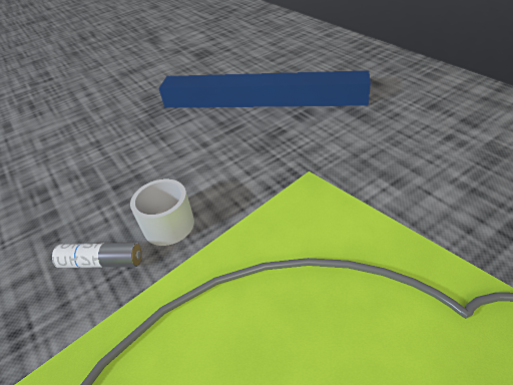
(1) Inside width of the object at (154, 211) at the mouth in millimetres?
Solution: 29
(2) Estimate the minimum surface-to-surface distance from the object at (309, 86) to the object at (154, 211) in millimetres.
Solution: 129
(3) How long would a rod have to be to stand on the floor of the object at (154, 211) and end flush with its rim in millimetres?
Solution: 23
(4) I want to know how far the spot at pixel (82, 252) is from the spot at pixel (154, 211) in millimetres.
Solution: 52
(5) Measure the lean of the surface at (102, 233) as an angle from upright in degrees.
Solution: 90
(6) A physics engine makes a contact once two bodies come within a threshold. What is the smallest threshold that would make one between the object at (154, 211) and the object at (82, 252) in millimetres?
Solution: 8
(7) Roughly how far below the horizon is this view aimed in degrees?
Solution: 43
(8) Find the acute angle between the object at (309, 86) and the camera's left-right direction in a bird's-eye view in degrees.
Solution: 9
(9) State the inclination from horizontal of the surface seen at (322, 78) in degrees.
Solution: 0
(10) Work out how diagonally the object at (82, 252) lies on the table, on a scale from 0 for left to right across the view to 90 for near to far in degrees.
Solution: 4
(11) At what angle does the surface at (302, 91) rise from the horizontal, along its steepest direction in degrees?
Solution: 90
